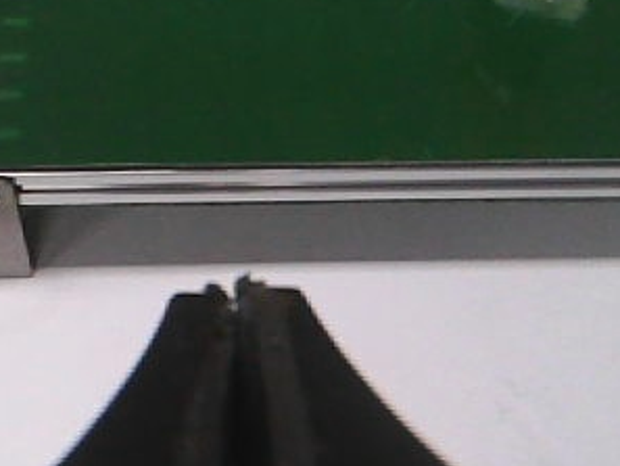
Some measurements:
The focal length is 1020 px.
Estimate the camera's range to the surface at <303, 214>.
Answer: Approx. 399 mm.
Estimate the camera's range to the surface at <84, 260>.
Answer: Approx. 377 mm.
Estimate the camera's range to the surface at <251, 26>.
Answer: Approx. 346 mm.
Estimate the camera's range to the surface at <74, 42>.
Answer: Approx. 335 mm.
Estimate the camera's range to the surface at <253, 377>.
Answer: Approx. 102 mm.
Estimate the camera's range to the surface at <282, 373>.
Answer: Approx. 98 mm.
